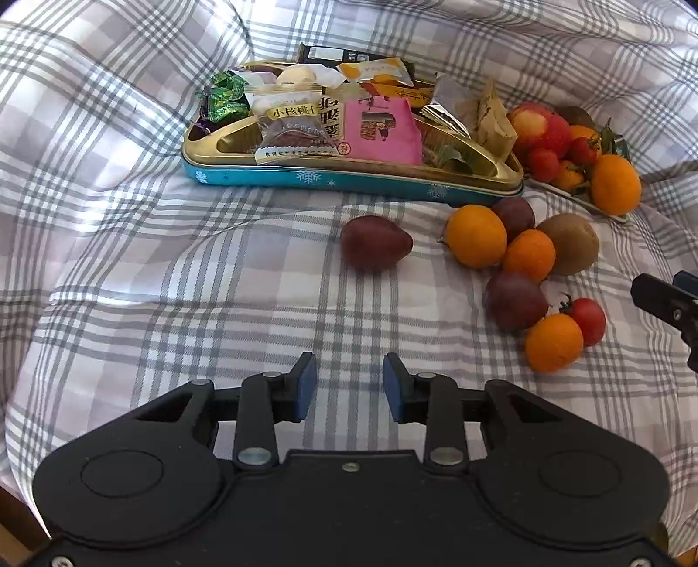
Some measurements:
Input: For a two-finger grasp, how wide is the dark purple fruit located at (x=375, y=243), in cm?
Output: Around 4.5 cm
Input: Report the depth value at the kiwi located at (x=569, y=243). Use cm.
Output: Around 19.8 cm
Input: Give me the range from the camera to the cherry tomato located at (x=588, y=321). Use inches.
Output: Around 7.0 in
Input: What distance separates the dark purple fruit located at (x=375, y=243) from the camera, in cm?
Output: Around 19.1 cm
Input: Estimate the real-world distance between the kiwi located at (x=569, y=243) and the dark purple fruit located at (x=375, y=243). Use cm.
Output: Around 14.4 cm
